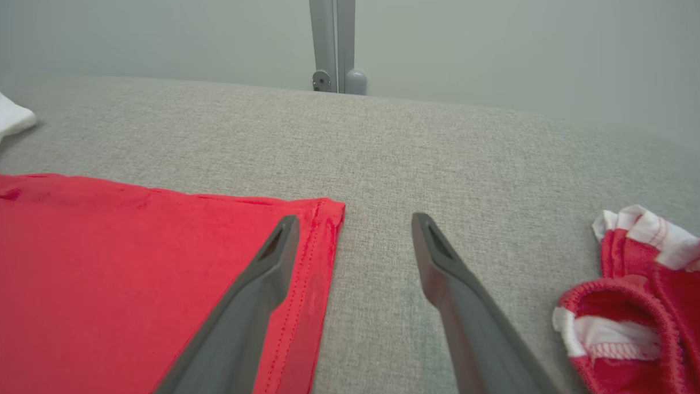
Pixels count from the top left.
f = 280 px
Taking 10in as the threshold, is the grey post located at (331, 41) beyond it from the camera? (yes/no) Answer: yes
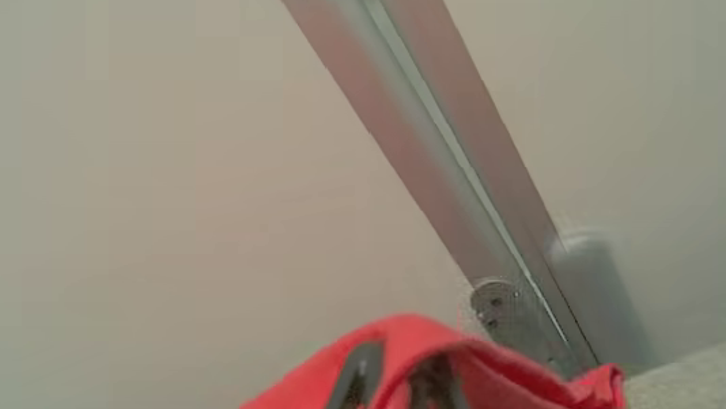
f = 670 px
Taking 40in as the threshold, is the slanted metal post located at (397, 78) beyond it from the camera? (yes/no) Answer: no
